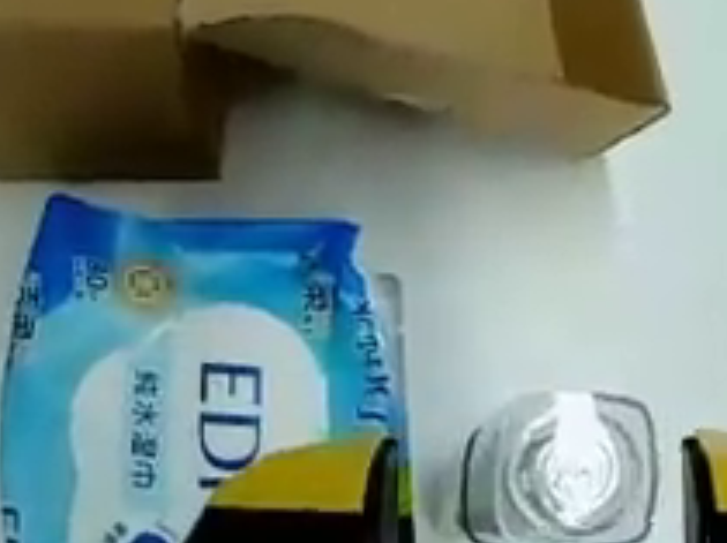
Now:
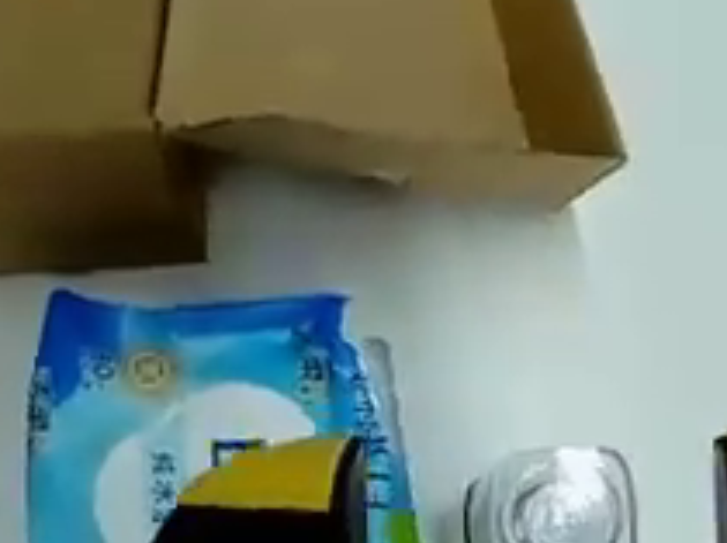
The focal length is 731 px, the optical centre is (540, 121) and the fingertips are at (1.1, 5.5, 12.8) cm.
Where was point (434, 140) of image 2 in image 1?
[463, 59]
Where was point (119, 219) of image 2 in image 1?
[131, 130]
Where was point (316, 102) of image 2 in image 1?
[348, 17]
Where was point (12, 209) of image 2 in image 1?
[18, 108]
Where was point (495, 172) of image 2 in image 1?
[529, 110]
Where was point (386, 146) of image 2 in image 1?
[410, 61]
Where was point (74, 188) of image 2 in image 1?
[84, 90]
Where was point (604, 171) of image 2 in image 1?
[644, 120]
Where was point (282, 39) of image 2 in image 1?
out of view
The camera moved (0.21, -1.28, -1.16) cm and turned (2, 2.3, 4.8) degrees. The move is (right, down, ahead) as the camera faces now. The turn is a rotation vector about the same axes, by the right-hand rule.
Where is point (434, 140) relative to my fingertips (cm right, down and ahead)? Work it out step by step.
Same point in image 1: (463, 59)
Lens distortion: small
Without the rotation = (463, 59) rotated by (-2, -2.3, -4.8) degrees = (430, 92)
Parallax in y = 92 − 140 = -48 px
Pixels from centre = 92 − 121 = -29 px
Depth = (focal length × move down − pixels from centre × move ahead) / parallax = (731 × (-1.28) − (-29) × (-1.16)) / (-48) = (-935.68 − 33.64) / (-48) = -969.32 / (-48) = 20.2 cm
Right of the camera = (x − centre x) × depth / focal length = (434 − 540) × 20.2 / 731 = -2.9 cm
Down from the camera = (y − centre y) × depth / focal length = (140 − 121) × 20.2 / 731 = 0.5 cm
From the fingertips = (right, down, depth) − fingertips = (-2.9, 0.5, 20.2) − (1.1, 5.5, 12.8) = (-4.0, -5.0, 7.4) cm
Between the fingers? no
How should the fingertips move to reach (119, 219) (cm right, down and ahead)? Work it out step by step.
Same point in image 1: (131, 130)
Lens distortion: too large to triangulate
Depth by eye ≈ 21.4 cm
Right of the camera ≈ -14.1 cm
Down from the camera ≈ 3.3 cm
From the fingertips = (right, down, depth) − fingertips = (-14.1, 3.3, 21.4) − (1.1, 5.5, 12.8) = (-15.2, -2.2, 8.6) cm
Between the fingers? no
